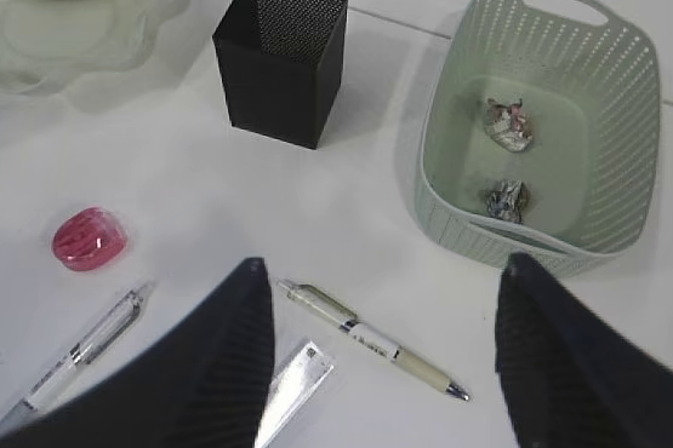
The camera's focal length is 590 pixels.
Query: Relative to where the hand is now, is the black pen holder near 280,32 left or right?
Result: left
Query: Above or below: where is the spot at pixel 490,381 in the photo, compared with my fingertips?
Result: below
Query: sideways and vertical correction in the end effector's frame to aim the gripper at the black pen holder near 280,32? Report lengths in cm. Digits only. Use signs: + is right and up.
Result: (-7.4, -3.9)
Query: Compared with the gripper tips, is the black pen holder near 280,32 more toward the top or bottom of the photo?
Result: top
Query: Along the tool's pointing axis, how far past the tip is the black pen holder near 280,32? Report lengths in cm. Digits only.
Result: 37.2
